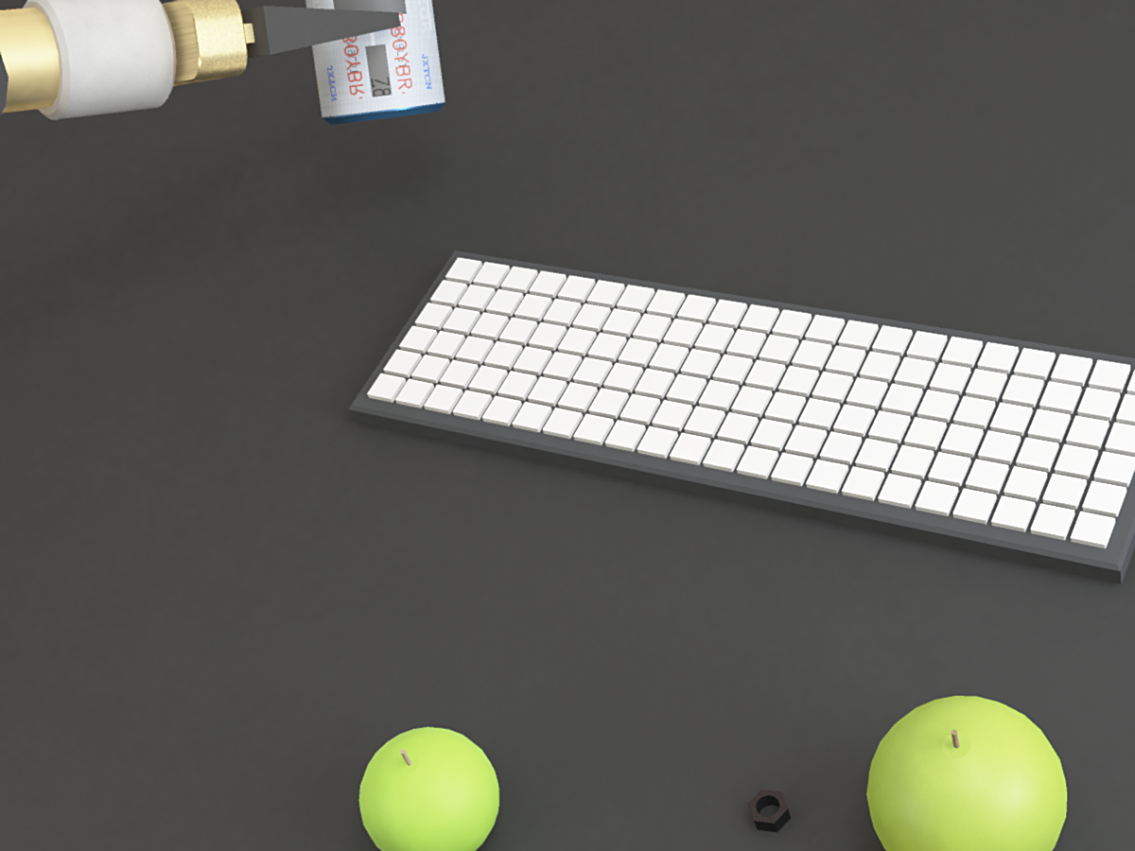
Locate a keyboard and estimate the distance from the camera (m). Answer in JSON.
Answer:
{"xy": [777, 408], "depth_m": 1.001}

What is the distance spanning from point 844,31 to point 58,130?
1.832ft

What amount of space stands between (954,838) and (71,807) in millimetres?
448

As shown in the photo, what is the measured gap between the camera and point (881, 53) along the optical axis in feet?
3.93

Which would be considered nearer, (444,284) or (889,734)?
(889,734)

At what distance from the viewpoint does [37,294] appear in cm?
125.2

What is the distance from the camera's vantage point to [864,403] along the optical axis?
988 mm

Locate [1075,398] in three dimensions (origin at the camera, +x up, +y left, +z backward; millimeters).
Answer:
(13, -251, -955)

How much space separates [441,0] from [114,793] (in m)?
0.64

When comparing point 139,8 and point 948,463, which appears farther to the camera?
point 139,8

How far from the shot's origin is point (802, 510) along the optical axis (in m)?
0.96

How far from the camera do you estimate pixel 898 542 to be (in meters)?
0.94

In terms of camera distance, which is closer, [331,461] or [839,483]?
[839,483]

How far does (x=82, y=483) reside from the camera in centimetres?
112.1

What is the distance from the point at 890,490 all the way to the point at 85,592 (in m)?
0.44

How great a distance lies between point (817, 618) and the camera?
92.7cm

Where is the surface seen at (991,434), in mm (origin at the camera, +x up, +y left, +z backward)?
(-4, -209, -953)

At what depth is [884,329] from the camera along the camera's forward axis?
101.9cm
